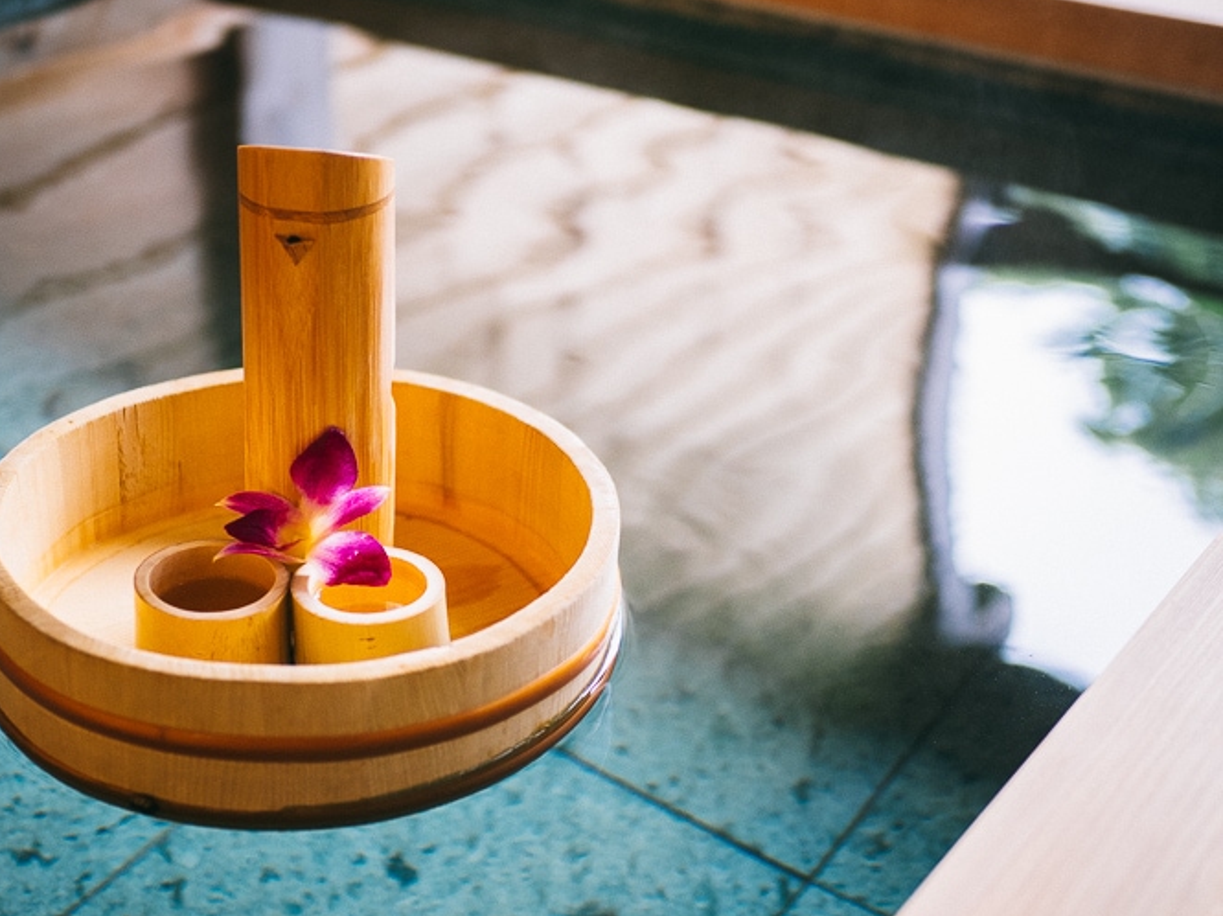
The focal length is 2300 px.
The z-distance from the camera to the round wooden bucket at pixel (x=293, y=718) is 931 mm.
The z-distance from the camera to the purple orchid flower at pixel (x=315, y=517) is 1037 mm.
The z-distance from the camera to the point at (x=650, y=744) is 1067 mm.
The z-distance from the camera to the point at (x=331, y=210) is 989 mm.
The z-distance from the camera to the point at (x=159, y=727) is 941 mm.
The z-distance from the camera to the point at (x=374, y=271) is 1019 mm.
